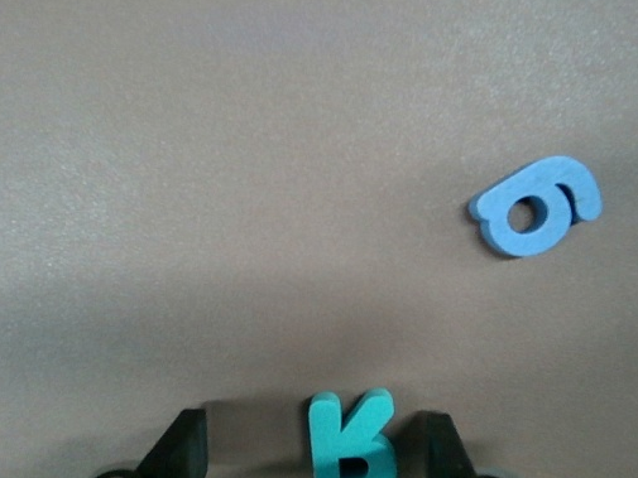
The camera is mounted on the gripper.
[INFO] the surface at (396,266) distance from viewpoint: 0.145 m
[INFO] the surface at (401,49) distance from viewpoint: 0.141 m
[INFO] the surface at (488,447) distance from viewpoint: 0.147 m
[INFO] the surface at (206,286) distance from viewpoint: 0.150 m
[INFO] the surface at (485,201) distance from viewpoint: 0.134 m
[INFO] the surface at (402,6) distance from viewpoint: 0.140 m
